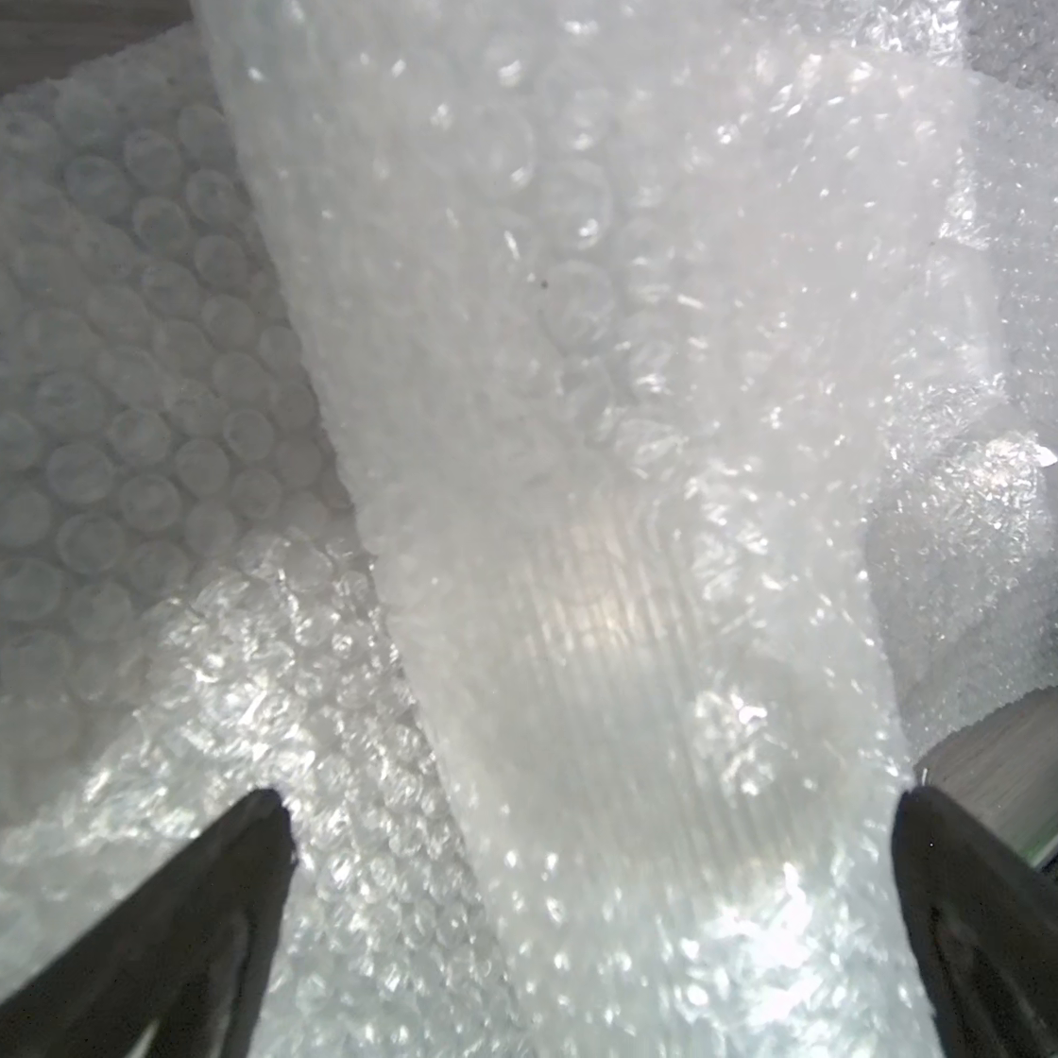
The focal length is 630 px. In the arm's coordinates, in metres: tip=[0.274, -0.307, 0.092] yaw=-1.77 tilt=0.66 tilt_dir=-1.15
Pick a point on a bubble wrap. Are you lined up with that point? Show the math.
Bubble wrap: pixel (19, 611)
Where the gripper would land if it went straight down: (428, 665)
Error right in the image ~ -0.074 m
Error up in the image ~ 0.026 m
Image right, in the arm's axes = (cos(yaw), sin(yaw)) = (cos(-1.77), sin(-1.77)) = (-0.198, -0.980)
Image up, in the arm's axes = (-sin(yaw), cos(yaw)) = (0.980, -0.198)
Move = error right * image right + error up * image up = -0.074 * (-0.198, -0.980) + 0.026 * (0.980, -0.198) = (0.040, 0.067) m
New position = tip + move = (0.274, -0.307) + (0.040, 0.067) = (0.314, -0.240) m
Length of the move = sqrt(0.040**2 + 0.067**2) = 0.078 m
Lined up (within 0.02 m)? 0.078 >= 0.02, so no
